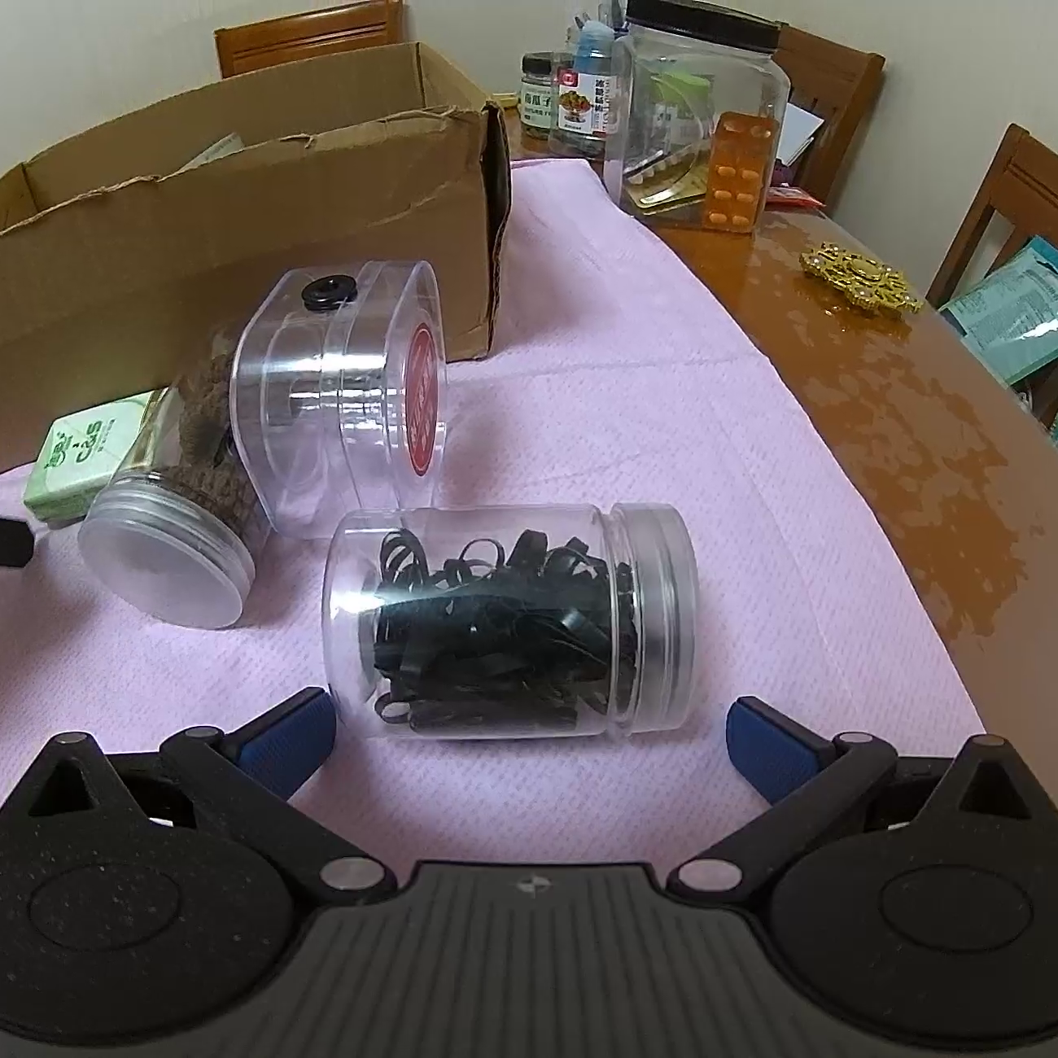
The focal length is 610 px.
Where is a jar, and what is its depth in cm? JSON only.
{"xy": [487, 622], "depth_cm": 11.3}
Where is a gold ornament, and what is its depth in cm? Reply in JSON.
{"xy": [876, 288], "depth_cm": 27.9}
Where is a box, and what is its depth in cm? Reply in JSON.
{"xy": [98, 266], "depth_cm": 14.6}
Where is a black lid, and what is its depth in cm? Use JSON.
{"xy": [537, 63], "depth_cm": 37.5}
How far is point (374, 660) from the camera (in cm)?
11.3
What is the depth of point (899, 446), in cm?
21.6
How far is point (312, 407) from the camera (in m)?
0.130
